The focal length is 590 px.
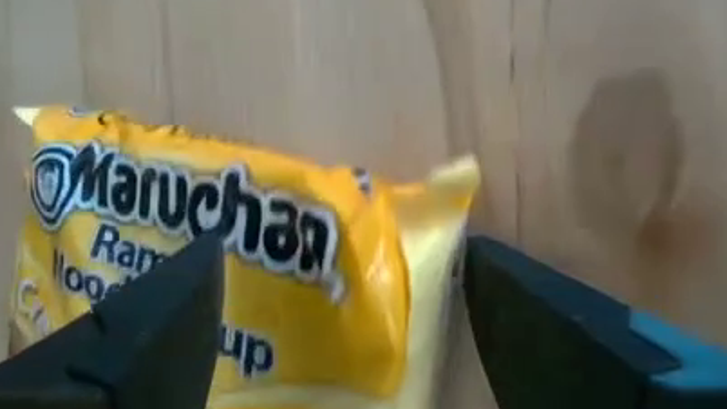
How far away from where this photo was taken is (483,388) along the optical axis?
0.386 feet

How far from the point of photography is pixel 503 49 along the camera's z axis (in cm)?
11.3

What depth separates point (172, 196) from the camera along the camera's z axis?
0.12m

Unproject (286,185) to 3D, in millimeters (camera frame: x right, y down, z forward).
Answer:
(-14, -4, 107)

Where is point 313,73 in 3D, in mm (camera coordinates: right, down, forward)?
(-12, -31, 135)

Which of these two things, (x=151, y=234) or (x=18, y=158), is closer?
(x=151, y=234)

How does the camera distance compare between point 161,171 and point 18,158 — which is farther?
point 18,158

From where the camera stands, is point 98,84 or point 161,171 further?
point 98,84

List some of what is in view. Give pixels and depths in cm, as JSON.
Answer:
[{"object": "yellow Maruchan noodle packet", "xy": [234, 286], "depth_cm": 11.2}]

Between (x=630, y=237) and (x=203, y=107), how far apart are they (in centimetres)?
10.5

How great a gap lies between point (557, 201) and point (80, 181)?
0.10 meters

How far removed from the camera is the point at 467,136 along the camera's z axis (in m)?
0.12

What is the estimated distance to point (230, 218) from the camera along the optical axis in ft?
0.37

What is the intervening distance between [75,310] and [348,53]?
3.43 inches

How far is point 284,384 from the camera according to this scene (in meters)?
0.10

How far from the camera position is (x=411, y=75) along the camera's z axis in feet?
0.40

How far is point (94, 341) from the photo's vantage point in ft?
0.21

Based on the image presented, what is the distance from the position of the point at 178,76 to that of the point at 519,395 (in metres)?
0.12
